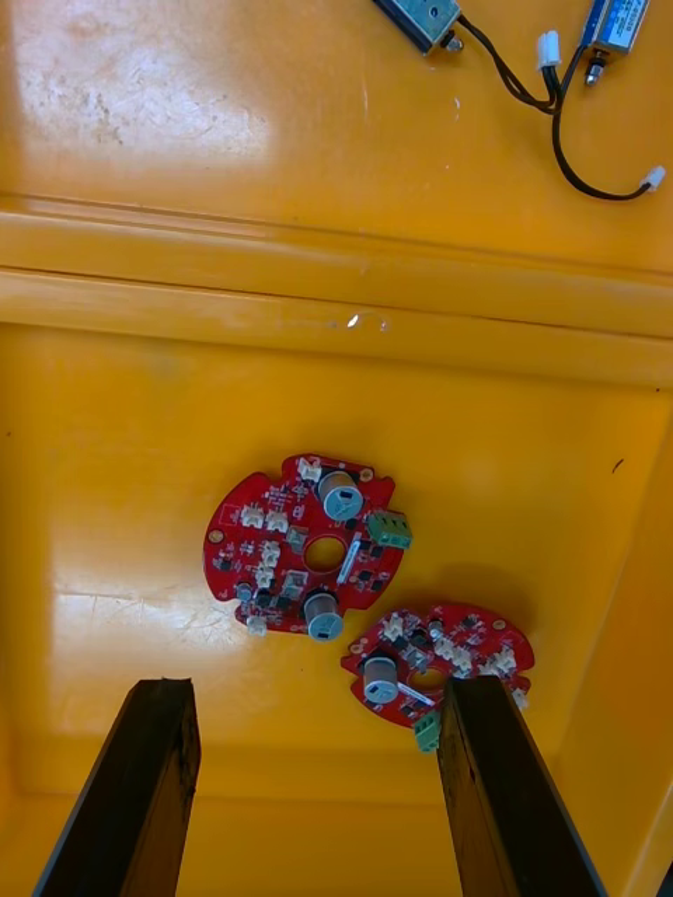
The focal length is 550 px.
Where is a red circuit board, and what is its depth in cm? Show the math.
Pixel: (470, 639)
Opposite edges: (356, 677), (530, 646)
Size in pixels = sqrt((530 - 356)^2 + (677 - 646)^2) = 177 px
Physical size ≈ 8.5 cm
Distance = focal length * physical size / size in pixels = 550 * 8.5 / 177 = 26.4 cm
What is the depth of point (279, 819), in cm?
30.6
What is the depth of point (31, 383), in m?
0.221
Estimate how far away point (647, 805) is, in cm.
23.5
